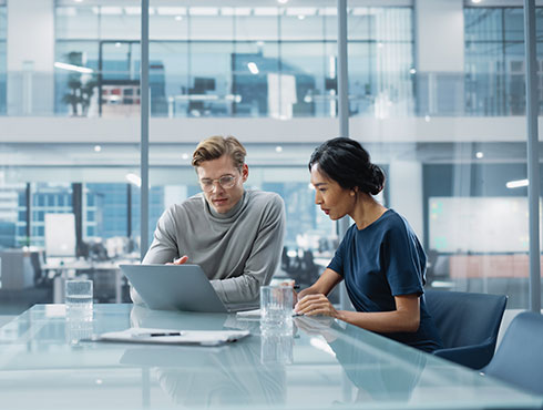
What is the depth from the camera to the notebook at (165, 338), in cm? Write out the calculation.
Edges: (98, 335), (244, 338)
Physical span across the line of sight: about 34.1 cm
Span in pixels = sqrt((244 - 98)^2 + (338 - 335)^2) = 146 px
Focal length: about 610 px
Depth = focal length * physical span / span in pixels = 610 * 34.1 / 146 = 142.5 cm
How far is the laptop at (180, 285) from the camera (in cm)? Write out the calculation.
Edges: (119, 265), (227, 311)
Physical span across the line of sight: about 39.8 cm
Span in pixels = sqrt((227 - 119)^2 + (311 - 265)^2) = 117 px
Depth = focal length * physical span / span in pixels = 610 * 39.8 / 117 = 207.5 cm
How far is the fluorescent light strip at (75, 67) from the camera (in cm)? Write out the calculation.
Edges: (53, 64), (93, 72)
Physical span across the line of sight: about 26.7 cm
Span in pixels = sqrt((93 - 53)^2 + (72 - 64)^2) = 41 px
Depth = focal length * physical span / span in pixels = 610 * 26.7 / 41 = 397.2 cm
